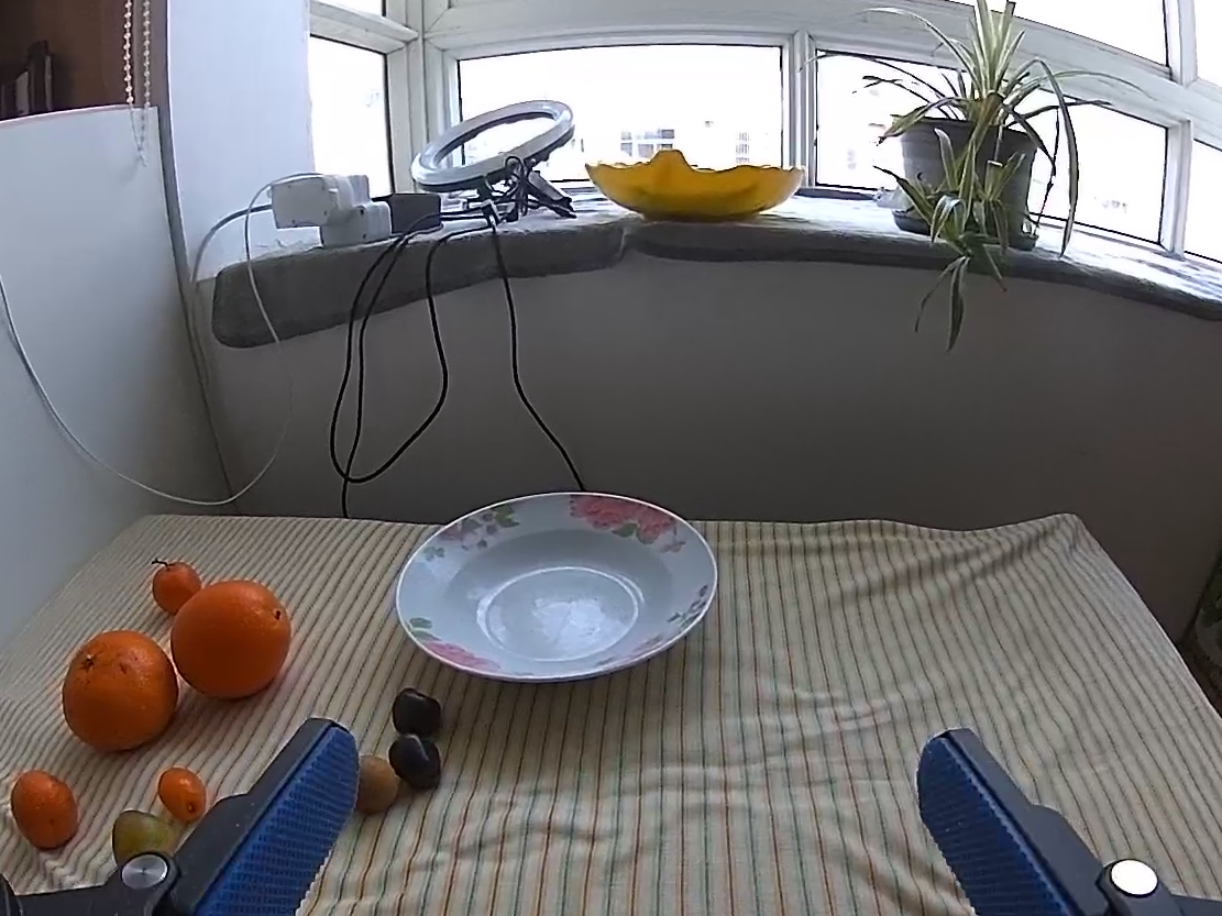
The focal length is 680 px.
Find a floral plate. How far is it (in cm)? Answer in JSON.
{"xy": [551, 584], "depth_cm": 41.3}
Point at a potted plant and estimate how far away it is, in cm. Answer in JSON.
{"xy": [972, 143], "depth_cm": 40.2}
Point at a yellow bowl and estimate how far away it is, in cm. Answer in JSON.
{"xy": [661, 187], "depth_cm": 49.4}
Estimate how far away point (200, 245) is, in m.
0.56
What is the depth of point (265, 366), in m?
0.59
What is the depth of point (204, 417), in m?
0.62
